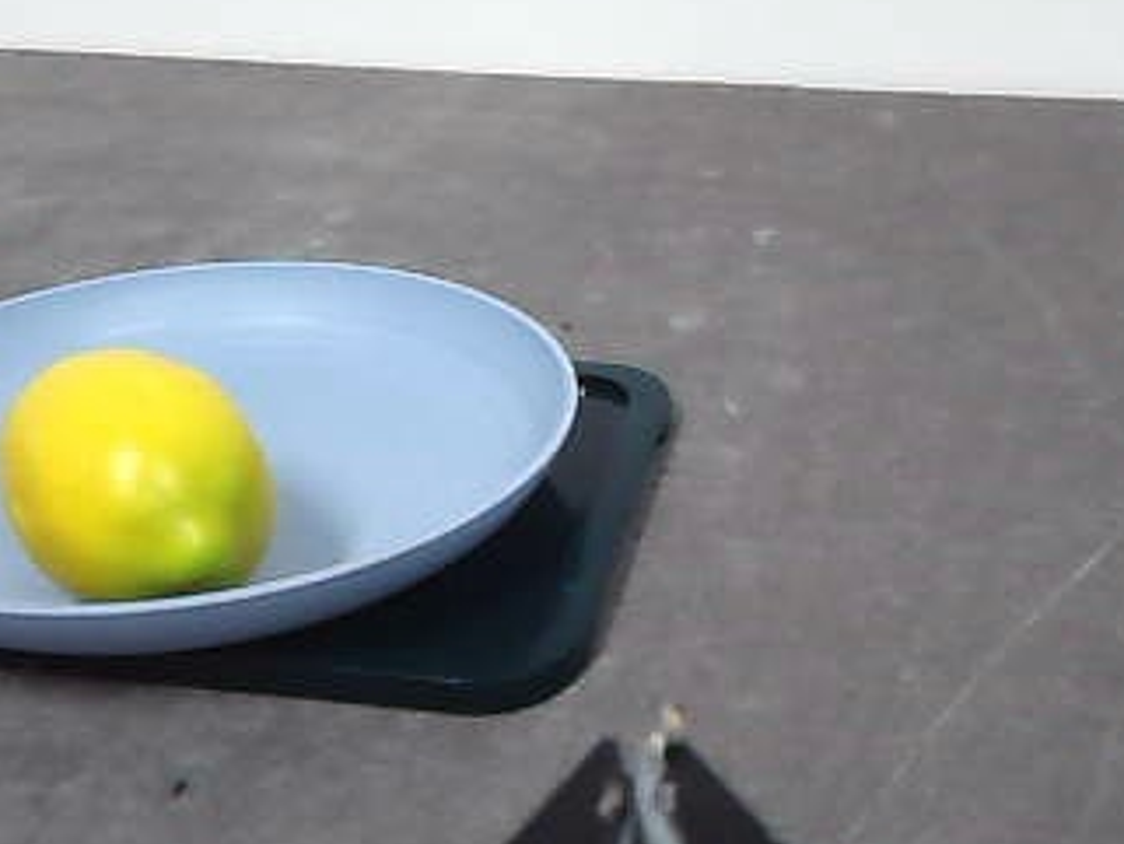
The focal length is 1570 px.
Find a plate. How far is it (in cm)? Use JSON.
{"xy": [407, 400], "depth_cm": 45.6}
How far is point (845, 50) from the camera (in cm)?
76.3
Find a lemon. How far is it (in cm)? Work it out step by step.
Location: (134, 478)
Edges: (0, 491), (260, 454)
Size in pixels = sqrt((260 - 0)^2 + (491 - 454)^2) = 263 px
Physical size: about 5.7 cm
Distance from the camera = focal length * physical size / size in pixels = 1570 * 5.7 / 263 = 34.0 cm
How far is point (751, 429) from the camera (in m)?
0.468
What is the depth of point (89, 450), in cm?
34.7
